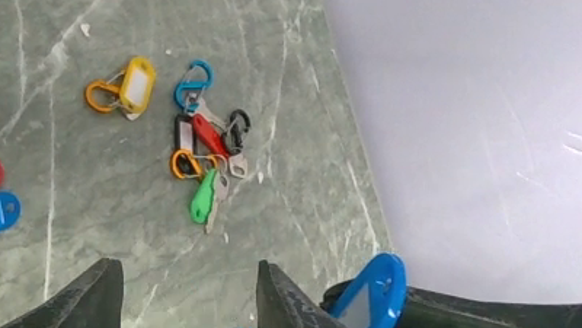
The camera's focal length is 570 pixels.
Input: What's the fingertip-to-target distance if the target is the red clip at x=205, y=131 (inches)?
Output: about 12.4 inches
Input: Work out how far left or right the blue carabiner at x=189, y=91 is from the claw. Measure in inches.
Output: left: 0.9 inches
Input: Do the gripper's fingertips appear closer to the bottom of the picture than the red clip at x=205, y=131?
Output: yes
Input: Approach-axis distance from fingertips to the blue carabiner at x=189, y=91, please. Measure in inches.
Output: about 11.1 inches
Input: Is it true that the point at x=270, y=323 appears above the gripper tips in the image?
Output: no
